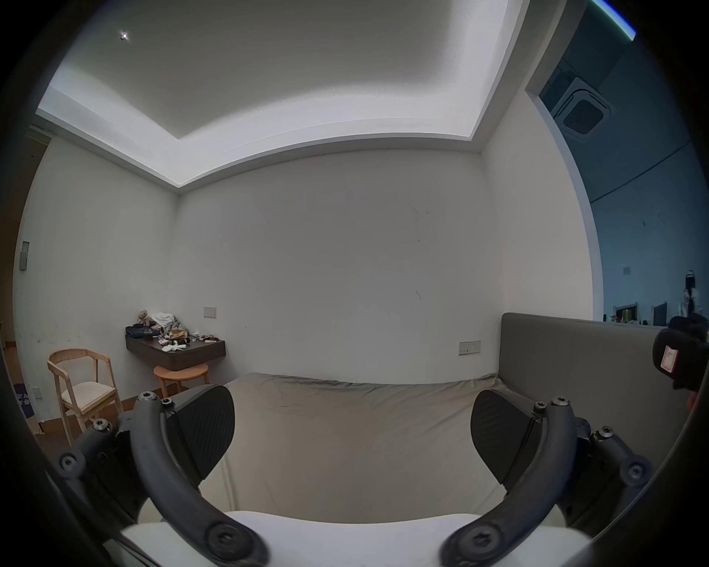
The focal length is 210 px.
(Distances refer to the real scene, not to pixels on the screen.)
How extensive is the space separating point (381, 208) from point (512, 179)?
99.9 centimetres

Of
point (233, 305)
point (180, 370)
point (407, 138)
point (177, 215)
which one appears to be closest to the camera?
point (180, 370)

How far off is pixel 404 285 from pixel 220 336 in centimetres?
164.8

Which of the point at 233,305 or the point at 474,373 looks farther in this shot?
the point at 233,305

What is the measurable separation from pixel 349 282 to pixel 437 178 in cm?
108.9

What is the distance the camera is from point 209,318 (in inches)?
65.06

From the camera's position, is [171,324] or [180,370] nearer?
[180,370]

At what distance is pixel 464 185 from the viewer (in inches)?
56.14

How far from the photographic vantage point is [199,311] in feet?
5.495

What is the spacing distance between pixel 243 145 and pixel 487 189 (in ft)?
7.543

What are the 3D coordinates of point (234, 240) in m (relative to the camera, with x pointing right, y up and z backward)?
(-1.081, 0.397, -1.663)

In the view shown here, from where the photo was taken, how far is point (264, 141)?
1.560 m

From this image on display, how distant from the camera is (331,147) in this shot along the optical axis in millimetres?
1519

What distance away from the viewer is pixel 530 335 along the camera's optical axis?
0.923 m

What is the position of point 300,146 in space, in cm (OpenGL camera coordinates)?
(-46.2, 116.6, -149.1)

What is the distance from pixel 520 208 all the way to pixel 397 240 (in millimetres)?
905

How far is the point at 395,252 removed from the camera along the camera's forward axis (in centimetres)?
146.6

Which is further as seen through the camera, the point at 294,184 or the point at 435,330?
the point at 294,184

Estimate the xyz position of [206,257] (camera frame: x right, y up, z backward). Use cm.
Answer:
(-144.2, 26.8, -170.3)

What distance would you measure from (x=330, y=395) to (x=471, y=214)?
5.416 ft

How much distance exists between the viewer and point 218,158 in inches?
64.50

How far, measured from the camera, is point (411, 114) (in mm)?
1363

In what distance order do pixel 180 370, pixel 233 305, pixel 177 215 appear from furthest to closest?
1. pixel 177 215
2. pixel 233 305
3. pixel 180 370
